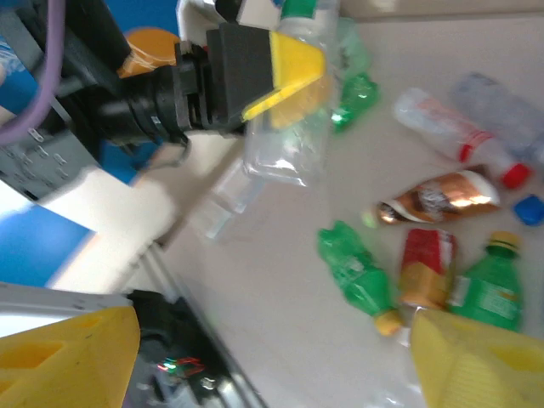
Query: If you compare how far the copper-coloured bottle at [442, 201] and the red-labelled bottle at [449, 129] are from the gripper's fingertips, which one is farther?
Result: the red-labelled bottle
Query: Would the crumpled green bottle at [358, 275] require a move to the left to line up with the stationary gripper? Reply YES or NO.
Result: YES
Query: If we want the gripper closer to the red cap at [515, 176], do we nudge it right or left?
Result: right
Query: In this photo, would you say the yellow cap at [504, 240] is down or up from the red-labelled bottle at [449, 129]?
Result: down
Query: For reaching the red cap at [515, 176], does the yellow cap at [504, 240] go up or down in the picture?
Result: up
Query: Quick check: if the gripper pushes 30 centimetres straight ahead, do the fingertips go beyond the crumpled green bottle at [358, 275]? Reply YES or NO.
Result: YES
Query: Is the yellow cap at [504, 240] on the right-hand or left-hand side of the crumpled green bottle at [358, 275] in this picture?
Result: right
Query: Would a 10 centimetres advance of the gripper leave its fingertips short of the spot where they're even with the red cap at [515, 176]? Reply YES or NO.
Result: YES
